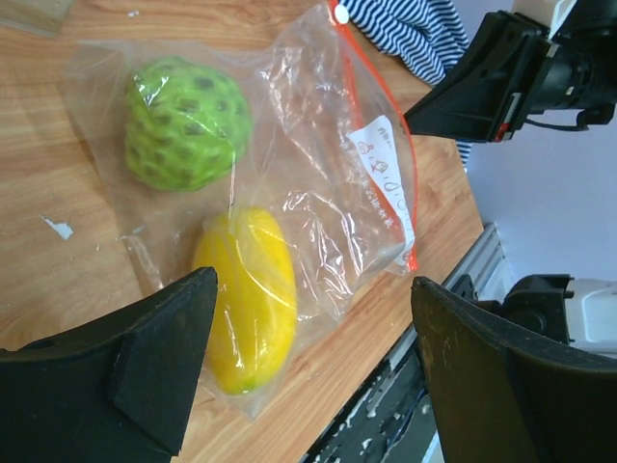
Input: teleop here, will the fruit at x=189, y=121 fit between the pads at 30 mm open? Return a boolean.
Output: false
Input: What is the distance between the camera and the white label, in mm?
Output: 287
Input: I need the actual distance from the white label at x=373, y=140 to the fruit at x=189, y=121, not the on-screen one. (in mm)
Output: 146
